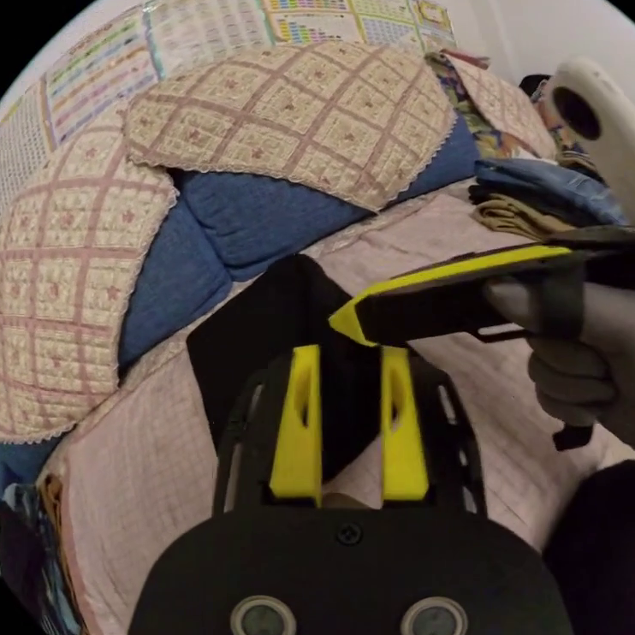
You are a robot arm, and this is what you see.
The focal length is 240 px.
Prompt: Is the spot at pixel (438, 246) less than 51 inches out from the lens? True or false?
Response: true

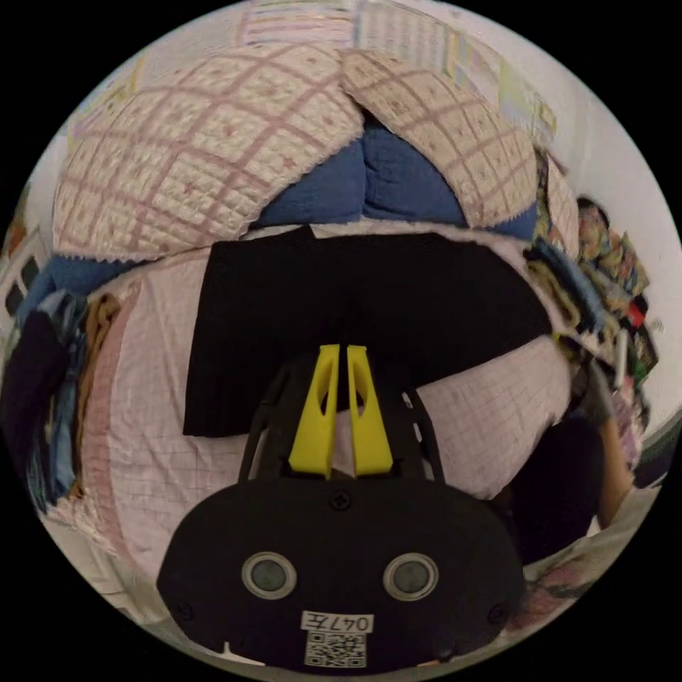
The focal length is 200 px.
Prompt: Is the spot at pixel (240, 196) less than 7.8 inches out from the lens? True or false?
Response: false

